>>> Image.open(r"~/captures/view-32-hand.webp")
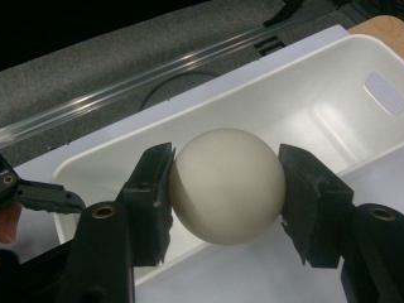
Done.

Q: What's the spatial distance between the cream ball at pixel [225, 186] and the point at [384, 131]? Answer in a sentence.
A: The cream ball at pixel [225, 186] and the point at [384, 131] sit about 0.230 m from each other.
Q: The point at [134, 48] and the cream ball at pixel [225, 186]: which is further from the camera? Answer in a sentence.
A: Ranking the point at [134, 48] and the cream ball at pixel [225, 186] by depth, the farther comes out as the point at [134, 48].
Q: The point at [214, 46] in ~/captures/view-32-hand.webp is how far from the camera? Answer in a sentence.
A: Looking through the camera, the point at [214, 46] in ~/captures/view-32-hand.webp is about 1.260 m away.
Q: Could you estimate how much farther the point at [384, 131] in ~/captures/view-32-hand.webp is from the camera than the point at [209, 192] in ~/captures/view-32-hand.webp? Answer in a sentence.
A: The depth offset of the point at [384, 131] in ~/captures/view-32-hand.webp relative to the point at [209, 192] in ~/captures/view-32-hand.webp is 0.165 m.
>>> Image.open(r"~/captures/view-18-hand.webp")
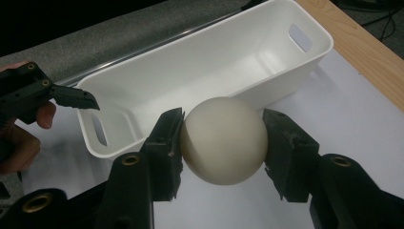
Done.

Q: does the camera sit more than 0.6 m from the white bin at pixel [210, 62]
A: nope
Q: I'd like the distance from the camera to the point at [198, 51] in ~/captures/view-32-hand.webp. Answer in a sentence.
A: The photo places the point at [198, 51] in ~/captures/view-32-hand.webp at a depth of 1.257 m.
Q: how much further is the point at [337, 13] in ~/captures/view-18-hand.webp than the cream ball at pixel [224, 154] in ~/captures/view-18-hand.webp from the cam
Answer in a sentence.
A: The extra depth of the point at [337, 13] in ~/captures/view-18-hand.webp over the cream ball at pixel [224, 154] in ~/captures/view-18-hand.webp is 0.309 m.
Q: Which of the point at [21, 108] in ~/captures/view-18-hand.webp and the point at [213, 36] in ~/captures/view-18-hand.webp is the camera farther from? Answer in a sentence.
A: Checking the point at [21, 108] in ~/captures/view-18-hand.webp against the point at [213, 36] in ~/captures/view-18-hand.webp, the farther from the camera turns out to be the point at [213, 36] in ~/captures/view-18-hand.webp.
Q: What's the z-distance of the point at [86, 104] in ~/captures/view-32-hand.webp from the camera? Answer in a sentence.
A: The estimated depth of the point at [86, 104] in ~/captures/view-32-hand.webp from the camera is 1.189 m.
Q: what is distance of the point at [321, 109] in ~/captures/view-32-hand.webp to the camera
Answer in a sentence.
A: The point at [321, 109] in ~/captures/view-32-hand.webp has a depth from the camera of 0.301 m.
